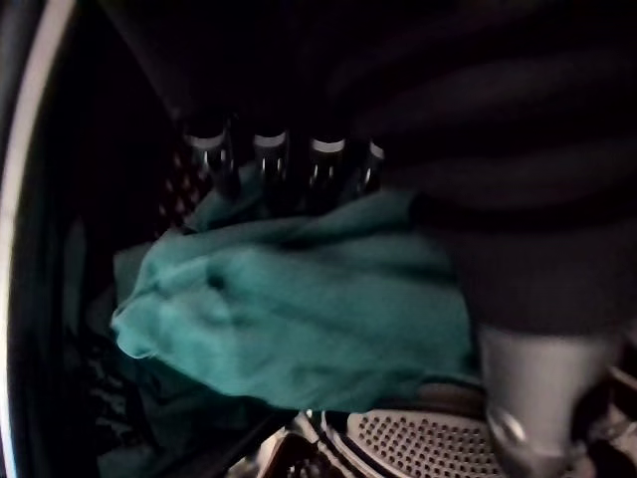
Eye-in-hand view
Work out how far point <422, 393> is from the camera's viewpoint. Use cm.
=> It's 15.5 centimetres away.
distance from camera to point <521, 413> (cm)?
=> I'd say 8.9 centimetres.
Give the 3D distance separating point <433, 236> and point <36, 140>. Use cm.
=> Around 12.2 centimetres.
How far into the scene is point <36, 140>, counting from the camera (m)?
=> Point <36, 140> sits about 0.090 metres away.
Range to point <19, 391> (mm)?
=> Maybe 116 millimetres.
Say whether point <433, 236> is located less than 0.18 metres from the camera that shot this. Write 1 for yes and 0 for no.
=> 1
